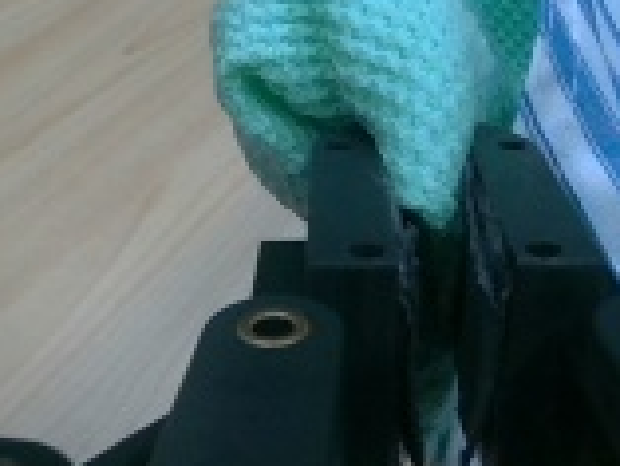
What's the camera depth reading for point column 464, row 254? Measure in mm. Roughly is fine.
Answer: 96
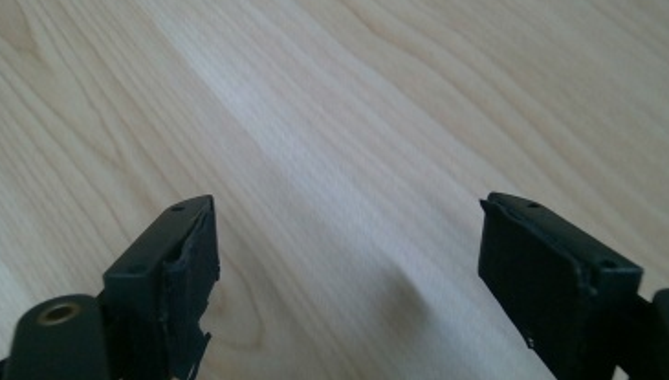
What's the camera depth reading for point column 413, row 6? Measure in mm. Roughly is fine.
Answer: 173
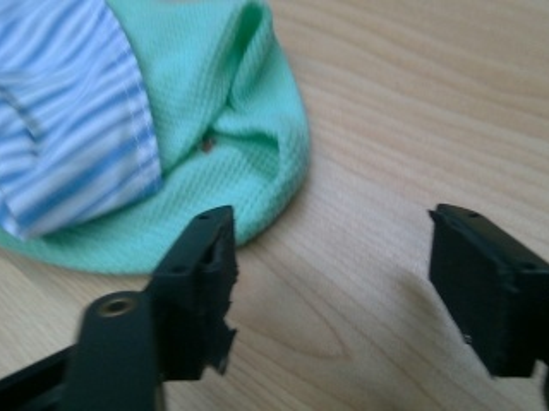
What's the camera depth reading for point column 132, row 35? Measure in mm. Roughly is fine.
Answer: 160
